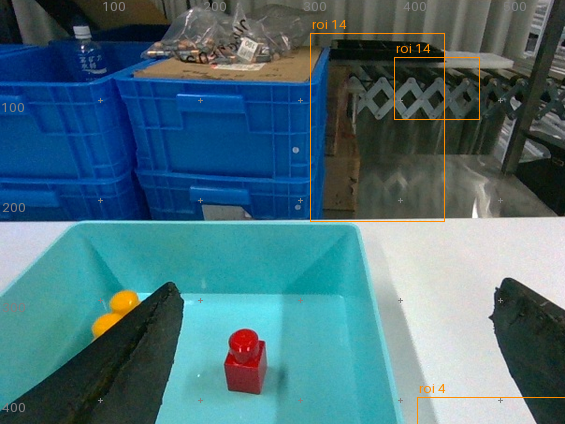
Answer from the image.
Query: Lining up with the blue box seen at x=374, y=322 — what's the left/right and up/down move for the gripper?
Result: right 43 millimeters / down 153 millimeters
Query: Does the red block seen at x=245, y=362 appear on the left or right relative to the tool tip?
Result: left
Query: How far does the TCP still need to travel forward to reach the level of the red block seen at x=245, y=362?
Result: ~139 millimeters
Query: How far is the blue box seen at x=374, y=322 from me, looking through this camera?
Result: ~292 millimeters
